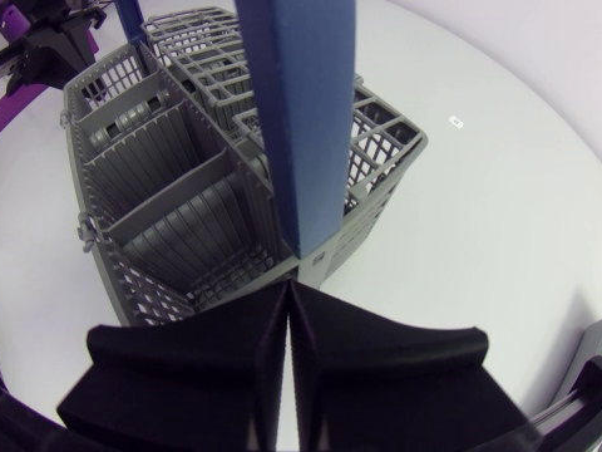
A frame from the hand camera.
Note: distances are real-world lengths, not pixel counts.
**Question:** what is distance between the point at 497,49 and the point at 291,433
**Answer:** 64.2 centimeters

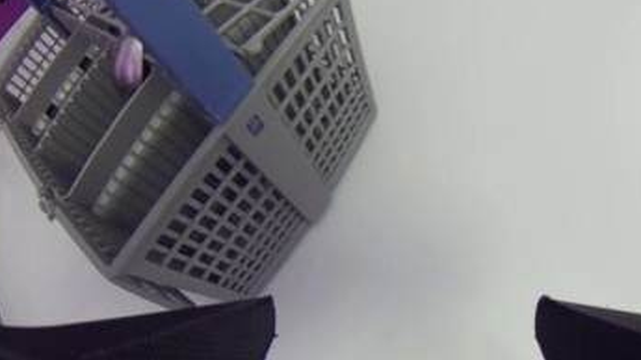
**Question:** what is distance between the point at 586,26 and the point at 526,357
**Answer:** 23.3 centimeters

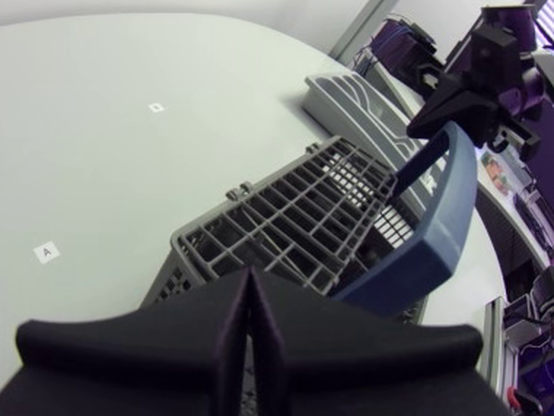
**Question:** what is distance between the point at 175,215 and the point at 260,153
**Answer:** 17.0 centimeters

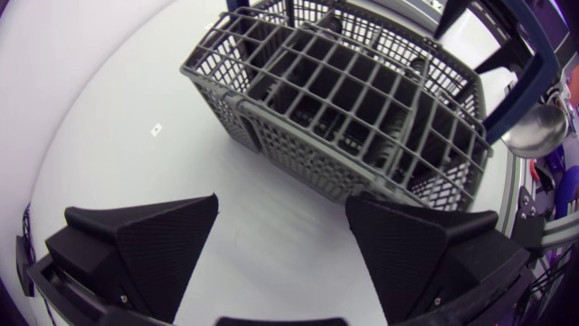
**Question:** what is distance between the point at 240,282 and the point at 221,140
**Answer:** 16.4 centimeters

